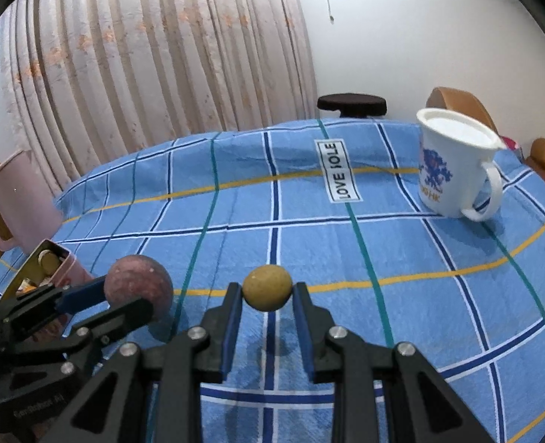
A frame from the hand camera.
camera range gap the surface at x=188, y=247 over the surface at x=314, y=353 ... 150 mm
farther of the surface at x=313, y=247 and the surface at x=169, y=81 ... the surface at x=169, y=81
d(the surface at x=371, y=61, the surface at x=234, y=134) ... 2282 mm
nearer item, the surface at x=371, y=61 vs the surface at x=234, y=134 ... the surface at x=234, y=134
the surface at x=188, y=319 observed depth ... 153 mm
Distance (the surface at x=188, y=319, the surface at x=313, y=247) ... 117 mm
